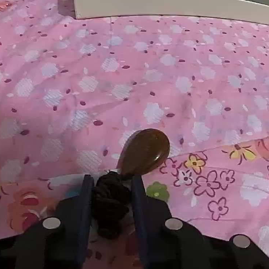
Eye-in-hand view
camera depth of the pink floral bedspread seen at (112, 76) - 17 cm.
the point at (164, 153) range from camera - 14 cm.
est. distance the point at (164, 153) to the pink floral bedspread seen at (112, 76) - 8 cm.
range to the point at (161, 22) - 23 cm.
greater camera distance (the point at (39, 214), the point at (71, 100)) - The point at (71, 100).
